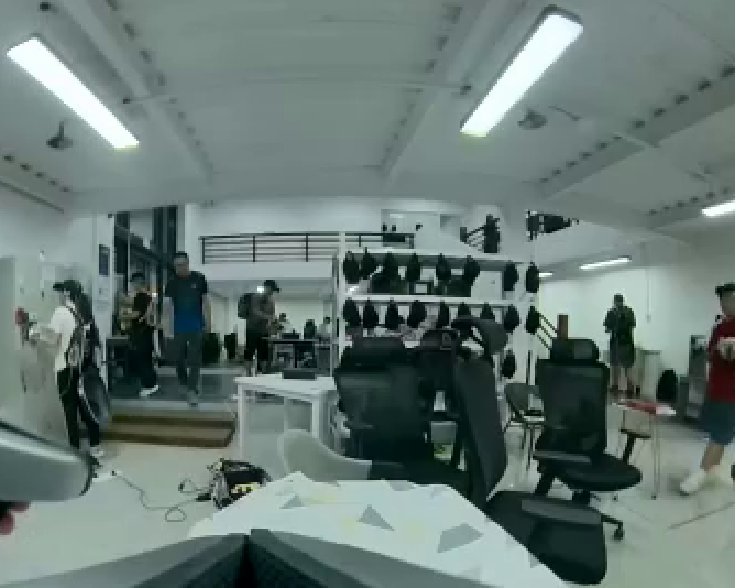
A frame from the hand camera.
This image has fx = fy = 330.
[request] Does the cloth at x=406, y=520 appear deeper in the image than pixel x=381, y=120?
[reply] no
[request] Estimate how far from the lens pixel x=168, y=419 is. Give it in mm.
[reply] Pixel x=168, y=419 sits about 2776 mm away.
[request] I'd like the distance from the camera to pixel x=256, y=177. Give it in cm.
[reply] Close to 356 cm.
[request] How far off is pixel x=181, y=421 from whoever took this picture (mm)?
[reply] Around 2800 mm.
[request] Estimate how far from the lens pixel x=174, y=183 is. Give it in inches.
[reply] I'd estimate 131 in.
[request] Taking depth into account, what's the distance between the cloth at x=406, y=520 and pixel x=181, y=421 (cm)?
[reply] Best guess: 303 cm.
